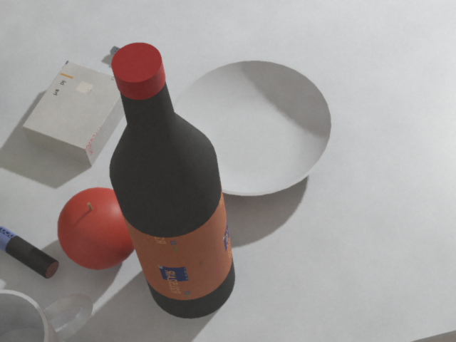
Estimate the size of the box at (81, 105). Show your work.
True size ≈ 9.1 cm
Edges: (53, 151), (103, 72)
Size in the image = √((103 − 53)² + (151 − 72)²) = 93 px
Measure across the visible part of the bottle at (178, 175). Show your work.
True size ≈ 7.3 cm
Edges: (117, 197), (217, 162)
Size in the image = √((217 − 117)² + (197 − 162)²) = 106 px
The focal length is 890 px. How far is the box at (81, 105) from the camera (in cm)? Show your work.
Depth = focal length × true size / size in the image = 890 × 9.1 / 93 = 87.1 cm
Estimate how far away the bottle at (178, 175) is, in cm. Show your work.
Depth = focal length × true size / size in the image = 890 × 7.3 / 106 = 61.3 cm
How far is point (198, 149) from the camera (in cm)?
59.8
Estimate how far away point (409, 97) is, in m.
0.863
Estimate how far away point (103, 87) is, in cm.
86.0
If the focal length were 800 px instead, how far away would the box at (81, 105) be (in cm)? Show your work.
Depth = focal length × true size / size in the image = 800 × 9.1 / 93 = 78.3 cm
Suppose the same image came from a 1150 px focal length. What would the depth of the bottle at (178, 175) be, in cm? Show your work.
Depth = focal length × true size / size in the image = 1150 × 7.3 / 106 = 79.2 cm
